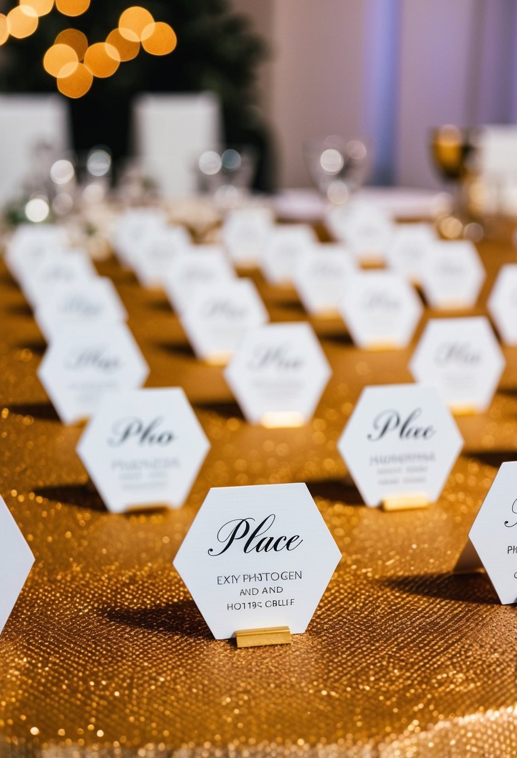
est. distance the gold card holder at 263,637 to the hexagon place card at 257,558 (cm): 4.2
proximity winner the hexagon place card at 257,558 vs pixel 91,509: hexagon place card at 257,558
the gold card holder at 263,637 distance from lens (cm): 78.7
pixel 112,644 depth (cm): 77.9
pixel 91,509 distance from pixel 112,644 (cm): 19.1
line length pixel 231,566 to pixel 507,626 (cm): 15.5
pixel 507,626 depth from viewpoint (cm): 79.9
